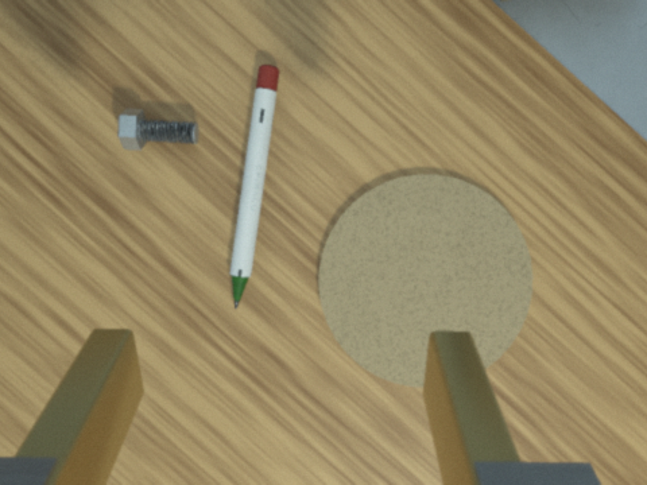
What's the depth of the pen @ (254,178) in this frame? Round it.
0.24 meters
i need the depth for the bolt @ (152,131)
Round it.
0.24 meters
Where along the depth axis is the spot at (148,305), counting from the camera? Round it.
0.25 meters
please estimate depth for the spot at (557,16)
Round it.
0.25 meters
In this picture, how far from the camera is the coaster @ (423,274)? Round it.
0.25 meters
From this vantage point, how far off is the spot at (250,6)? Round it.
0.25 meters
